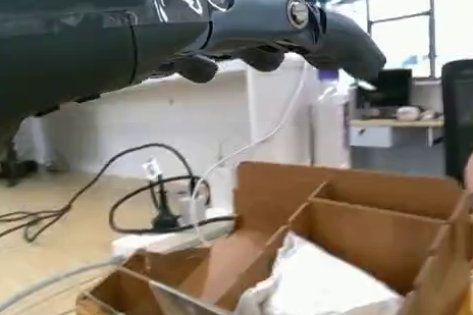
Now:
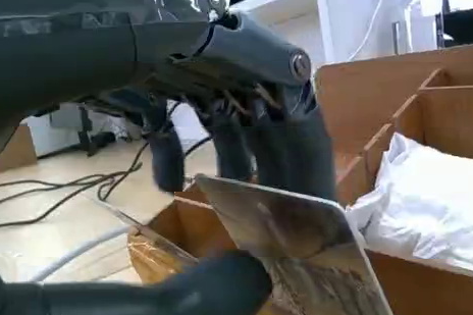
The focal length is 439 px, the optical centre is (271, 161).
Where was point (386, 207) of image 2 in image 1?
[276, 291]
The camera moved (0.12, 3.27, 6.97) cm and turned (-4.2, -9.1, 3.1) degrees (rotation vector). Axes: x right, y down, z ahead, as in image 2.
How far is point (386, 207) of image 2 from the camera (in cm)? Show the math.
Same point in image 1: (276, 291)
Lens distortion: small
With the camera's turn undone = (276, 291) rotated by (4.2, 9.1, -3.1) degrees = (352, 256)
Shift in y = 256 - 207 = 49 px
Pixels from centre = 256 - 161 = 95 px
Depth = (focal length × move down - pixels from centre × move ahead) / shift = (439 × 3.27 - 95 × 6.97) / 49 = (1435.53 - 662.15) / 49 = 773.38 / 49 = 15.8 cm
